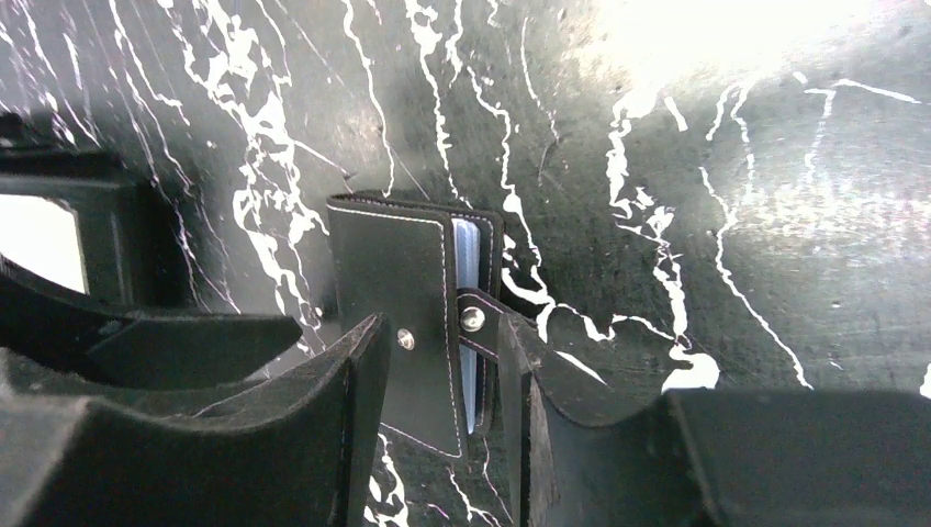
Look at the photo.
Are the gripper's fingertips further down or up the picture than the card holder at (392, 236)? In the picture, the gripper's fingertips appear further down.
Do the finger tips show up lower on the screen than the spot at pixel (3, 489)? No.
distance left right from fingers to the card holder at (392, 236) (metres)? Should be 0.019 metres left.
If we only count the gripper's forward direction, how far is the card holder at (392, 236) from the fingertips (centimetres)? Around 3.9 centimetres forward.
